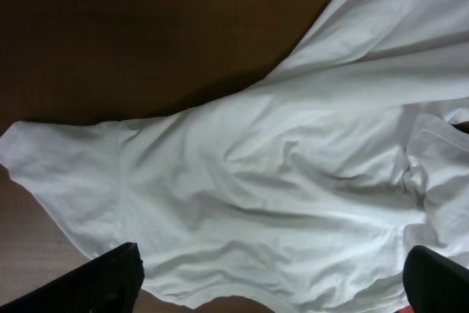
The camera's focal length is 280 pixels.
Distance the end effector must still advance to draw even with the white fabric at x=276, y=190?
=> 0.229 m
State the lateral offset of the white fabric at x=276, y=190 with respect to the gripper tips.
=> 0.003 m to the right
